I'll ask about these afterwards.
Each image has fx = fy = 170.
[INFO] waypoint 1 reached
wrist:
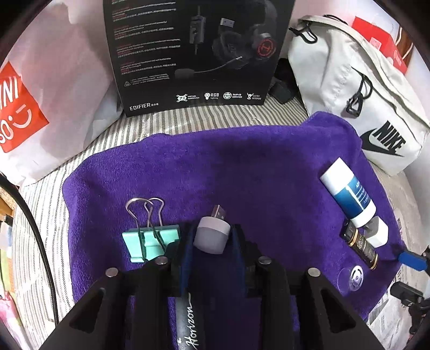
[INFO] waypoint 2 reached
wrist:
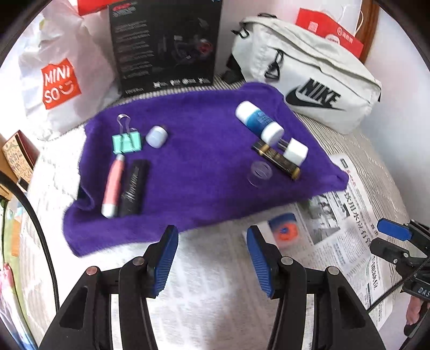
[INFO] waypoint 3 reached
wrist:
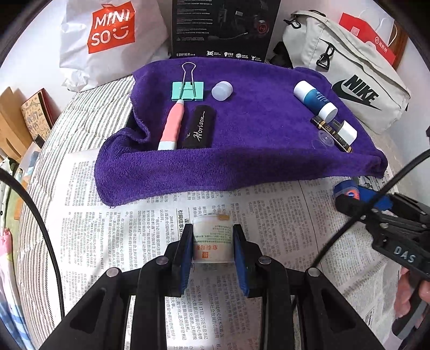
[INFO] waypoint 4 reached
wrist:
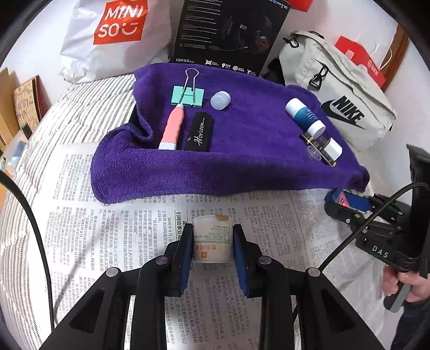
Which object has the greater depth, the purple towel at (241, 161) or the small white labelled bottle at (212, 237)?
the purple towel
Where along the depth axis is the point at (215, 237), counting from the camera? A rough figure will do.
10 cm
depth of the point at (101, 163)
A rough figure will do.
10 cm
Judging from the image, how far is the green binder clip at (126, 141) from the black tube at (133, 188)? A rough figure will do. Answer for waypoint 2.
8 cm
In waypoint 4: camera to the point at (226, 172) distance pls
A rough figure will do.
13 cm
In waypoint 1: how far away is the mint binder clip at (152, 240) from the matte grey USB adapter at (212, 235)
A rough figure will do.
4 cm
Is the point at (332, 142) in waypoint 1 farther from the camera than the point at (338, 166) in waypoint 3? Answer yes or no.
yes
